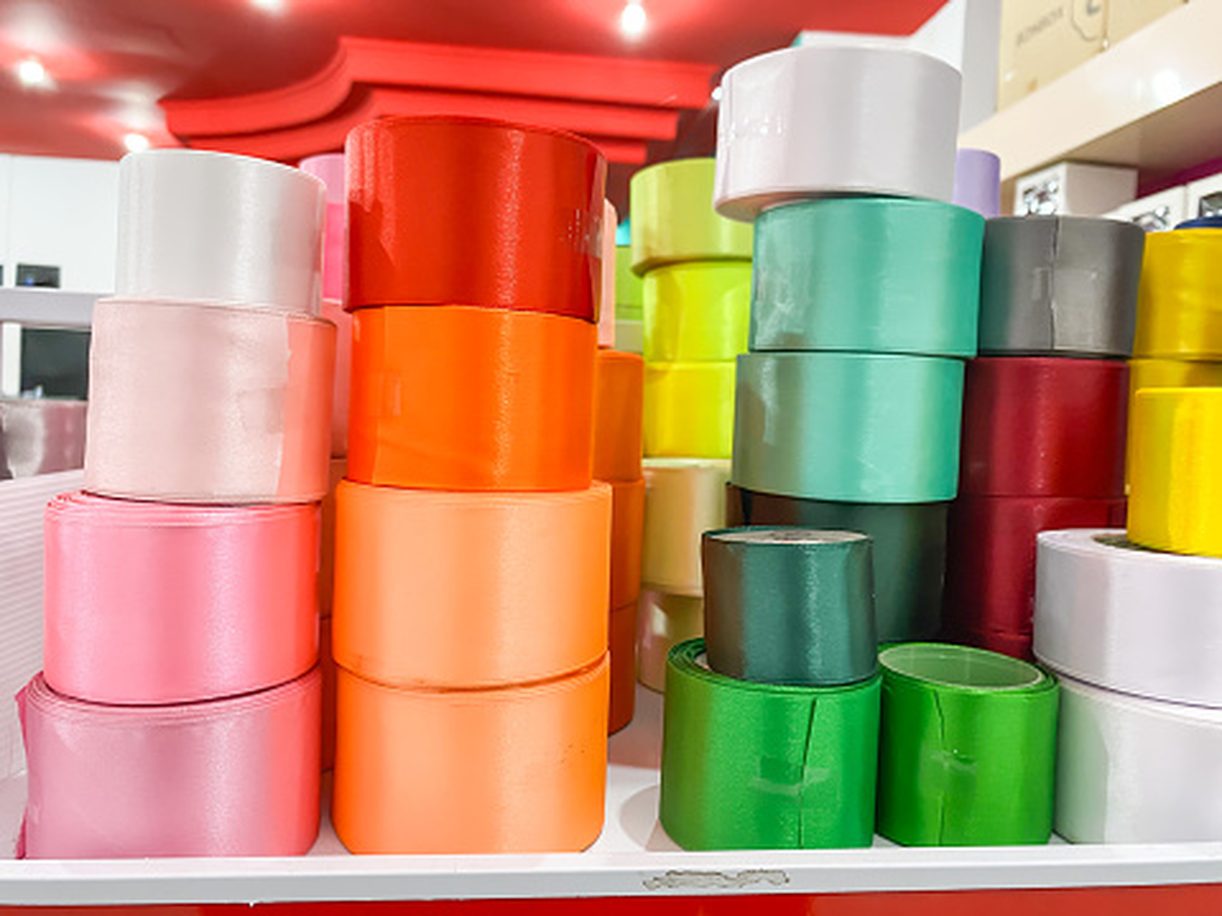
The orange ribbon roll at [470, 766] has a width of 78 mm.
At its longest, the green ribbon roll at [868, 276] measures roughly 74 mm.
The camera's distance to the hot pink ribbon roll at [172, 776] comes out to 366 mm.
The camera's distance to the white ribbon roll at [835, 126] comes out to 444 mm.
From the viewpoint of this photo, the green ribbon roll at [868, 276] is 445 mm away.
